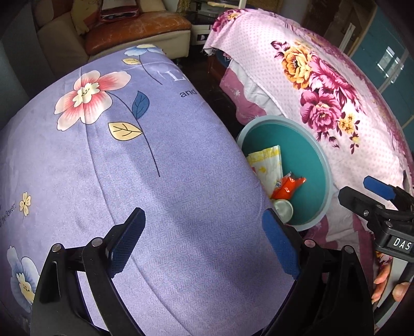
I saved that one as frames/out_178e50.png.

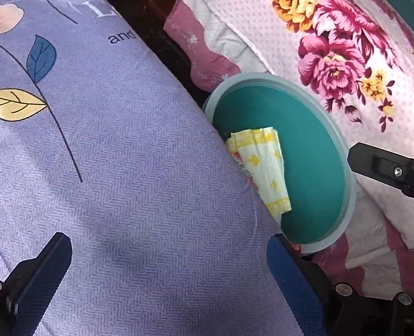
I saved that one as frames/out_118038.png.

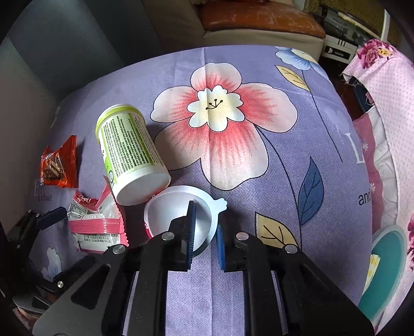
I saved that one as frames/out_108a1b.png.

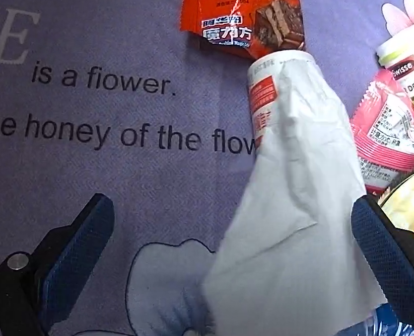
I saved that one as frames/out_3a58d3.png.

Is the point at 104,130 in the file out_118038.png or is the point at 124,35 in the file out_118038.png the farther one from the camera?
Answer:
Of the point at 104,130 in the file out_118038.png and the point at 124,35 in the file out_118038.png, the one with the larger depth is the point at 124,35 in the file out_118038.png.
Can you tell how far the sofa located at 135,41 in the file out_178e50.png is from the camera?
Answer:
From the lens, the sofa located at 135,41 in the file out_178e50.png is about 23.5 in away.
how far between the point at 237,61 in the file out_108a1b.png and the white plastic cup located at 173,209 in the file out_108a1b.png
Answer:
In the real scene, the point at 237,61 in the file out_108a1b.png and the white plastic cup located at 173,209 in the file out_108a1b.png are separated by 8.3 in, point to point.
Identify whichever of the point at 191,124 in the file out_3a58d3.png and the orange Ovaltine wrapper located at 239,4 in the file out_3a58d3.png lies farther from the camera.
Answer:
Out of the point at 191,124 in the file out_3a58d3.png and the orange Ovaltine wrapper located at 239,4 in the file out_3a58d3.png, the one further from the camera is the point at 191,124 in the file out_3a58d3.png.
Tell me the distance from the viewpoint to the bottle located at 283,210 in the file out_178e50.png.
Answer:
As far as I can tell, the bottle located at 283,210 in the file out_178e50.png is 11.6 in from the camera.
